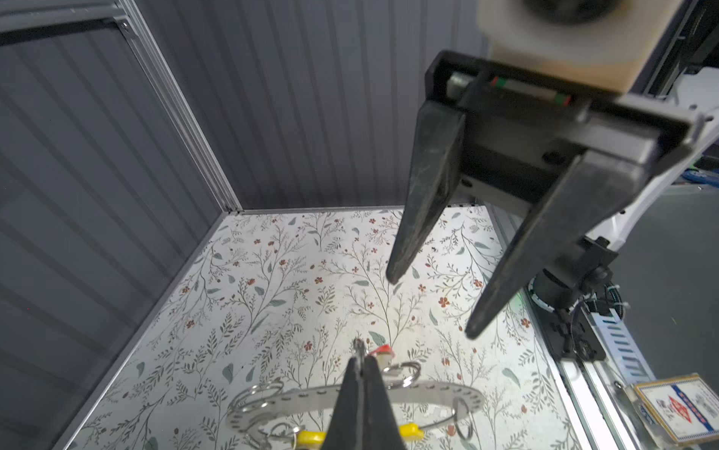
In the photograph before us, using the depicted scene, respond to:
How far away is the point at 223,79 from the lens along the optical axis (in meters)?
0.57

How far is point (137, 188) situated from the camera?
20.85 inches

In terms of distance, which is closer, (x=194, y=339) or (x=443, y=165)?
(x=443, y=165)

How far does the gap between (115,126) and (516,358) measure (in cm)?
80.2

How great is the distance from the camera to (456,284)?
48.6 centimetres

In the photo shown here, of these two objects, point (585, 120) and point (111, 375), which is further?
point (111, 375)

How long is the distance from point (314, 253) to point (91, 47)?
0.53m

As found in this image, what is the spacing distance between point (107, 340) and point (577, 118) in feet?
2.31

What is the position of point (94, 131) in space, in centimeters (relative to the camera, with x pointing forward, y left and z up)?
(45.6, 47.3, 15.6)

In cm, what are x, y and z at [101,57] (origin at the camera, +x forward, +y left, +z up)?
(46.8, 47.2, 28.6)

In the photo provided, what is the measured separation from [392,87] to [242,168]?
17.96 inches

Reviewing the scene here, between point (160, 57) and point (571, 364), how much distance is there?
924mm

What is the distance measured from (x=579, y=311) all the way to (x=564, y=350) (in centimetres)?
6.9

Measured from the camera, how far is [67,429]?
396 mm

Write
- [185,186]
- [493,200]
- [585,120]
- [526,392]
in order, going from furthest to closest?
1. [185,186]
2. [526,392]
3. [493,200]
4. [585,120]

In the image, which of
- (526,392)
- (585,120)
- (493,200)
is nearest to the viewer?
(585,120)

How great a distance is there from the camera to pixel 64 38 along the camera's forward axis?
417mm

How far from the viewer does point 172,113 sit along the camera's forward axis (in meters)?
0.60

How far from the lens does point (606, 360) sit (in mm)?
366

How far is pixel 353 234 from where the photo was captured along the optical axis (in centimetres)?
61.7

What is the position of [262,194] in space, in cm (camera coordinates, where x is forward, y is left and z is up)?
(77.1, 29.3, 8.7)

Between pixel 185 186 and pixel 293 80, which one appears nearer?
pixel 293 80

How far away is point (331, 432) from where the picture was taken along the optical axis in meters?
0.06
